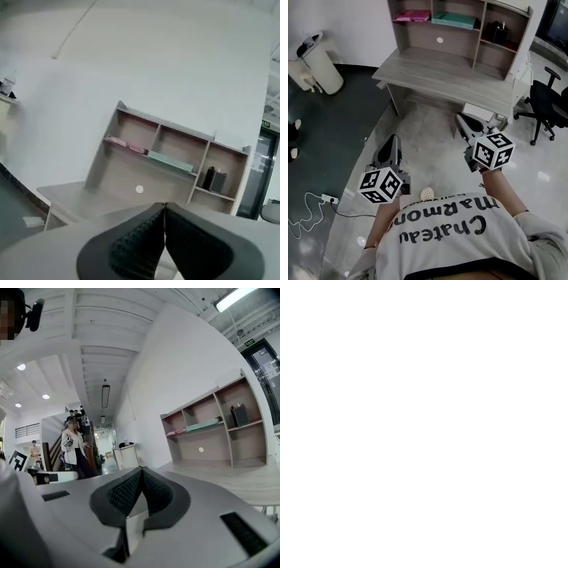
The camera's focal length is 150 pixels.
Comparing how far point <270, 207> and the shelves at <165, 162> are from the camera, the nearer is point <270, 207>.
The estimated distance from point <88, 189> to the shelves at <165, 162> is 52.4 cm.
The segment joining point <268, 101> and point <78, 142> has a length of 308.2 cm.
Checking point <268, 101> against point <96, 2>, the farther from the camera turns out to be point <268, 101>.
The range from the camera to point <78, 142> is 115.5 cm.
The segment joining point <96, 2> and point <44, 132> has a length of 161.6 cm.
